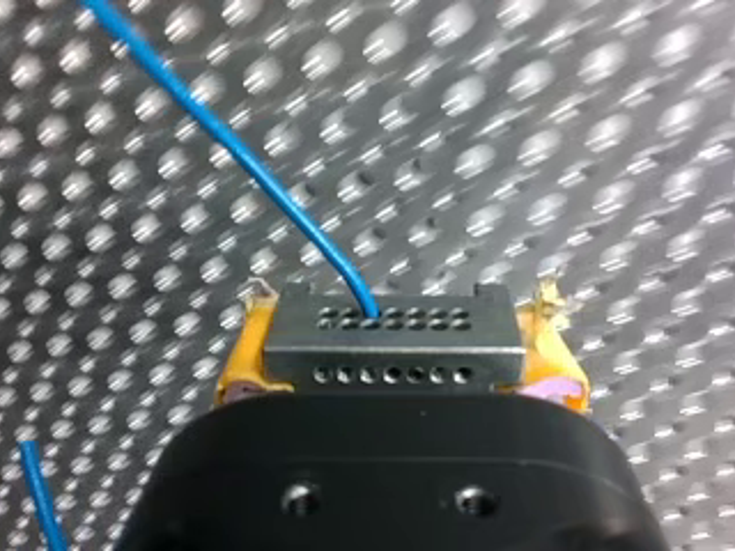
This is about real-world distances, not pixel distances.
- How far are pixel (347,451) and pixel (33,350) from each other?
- roughly 25.5 centimeters
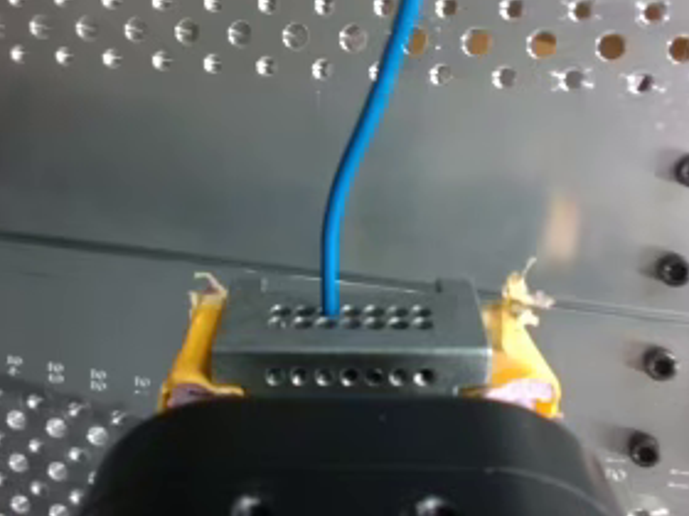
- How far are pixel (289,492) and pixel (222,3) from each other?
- roughly 21.4 centimeters
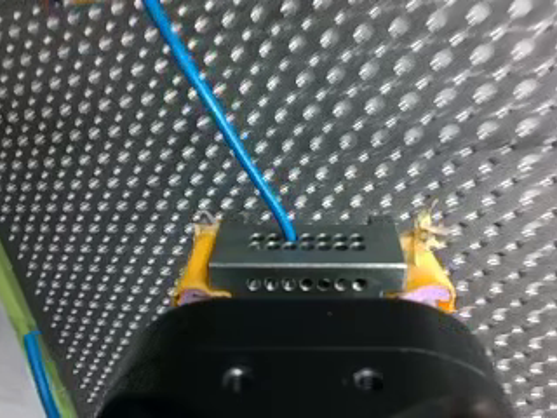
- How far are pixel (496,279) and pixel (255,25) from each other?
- roughly 21.2 centimeters
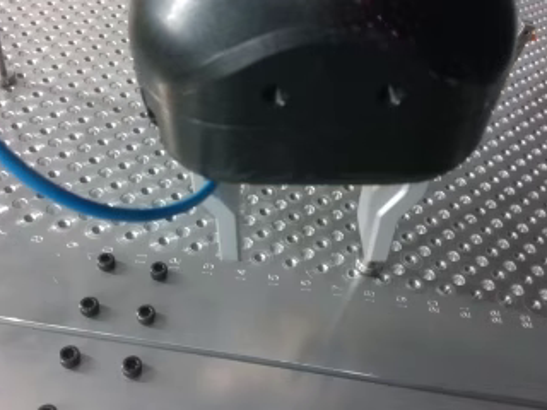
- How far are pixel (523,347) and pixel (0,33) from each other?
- roughly 46.6 centimeters
